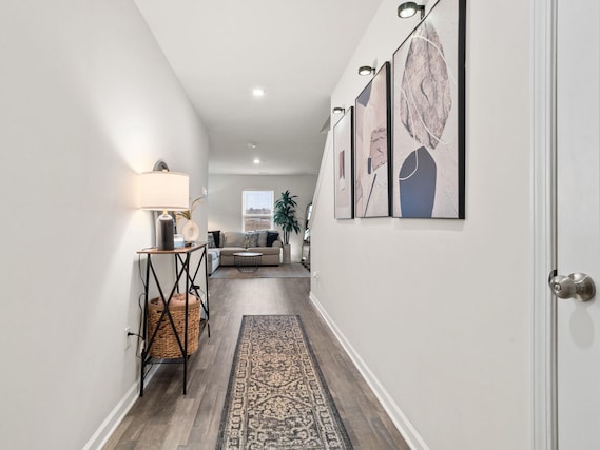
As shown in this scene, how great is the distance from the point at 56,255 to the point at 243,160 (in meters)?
6.53

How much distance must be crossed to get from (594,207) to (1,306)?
1649 millimetres

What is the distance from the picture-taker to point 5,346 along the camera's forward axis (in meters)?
1.05

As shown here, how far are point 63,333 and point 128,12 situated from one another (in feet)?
6.00

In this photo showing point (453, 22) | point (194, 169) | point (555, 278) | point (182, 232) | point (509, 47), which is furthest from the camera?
point (194, 169)

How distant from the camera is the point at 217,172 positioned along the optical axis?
944 cm

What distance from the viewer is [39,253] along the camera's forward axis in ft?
3.98

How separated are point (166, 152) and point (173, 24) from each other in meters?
0.95

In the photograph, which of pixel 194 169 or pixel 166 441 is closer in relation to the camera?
pixel 166 441

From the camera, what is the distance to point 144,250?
2234 millimetres

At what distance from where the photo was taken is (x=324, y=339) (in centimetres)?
318

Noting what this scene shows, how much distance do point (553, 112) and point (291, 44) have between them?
219cm

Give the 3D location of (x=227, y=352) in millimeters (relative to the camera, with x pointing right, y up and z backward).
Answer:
(-614, -1073, -2857)

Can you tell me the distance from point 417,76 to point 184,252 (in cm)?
173

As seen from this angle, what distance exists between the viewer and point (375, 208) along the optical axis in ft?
7.17

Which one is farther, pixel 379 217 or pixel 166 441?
pixel 379 217

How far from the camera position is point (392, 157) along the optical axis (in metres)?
1.91

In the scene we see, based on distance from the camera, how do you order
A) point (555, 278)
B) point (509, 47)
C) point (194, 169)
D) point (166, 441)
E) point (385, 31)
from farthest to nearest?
point (194, 169) > point (385, 31) > point (166, 441) > point (509, 47) > point (555, 278)

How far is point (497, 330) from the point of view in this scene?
111 cm

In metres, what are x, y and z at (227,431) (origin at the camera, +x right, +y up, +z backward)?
(-0.38, -1.06, -1.75)

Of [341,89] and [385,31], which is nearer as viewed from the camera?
[385,31]

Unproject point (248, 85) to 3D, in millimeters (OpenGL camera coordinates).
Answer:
(-522, 1398, -3417)

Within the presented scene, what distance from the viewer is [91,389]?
1578 millimetres
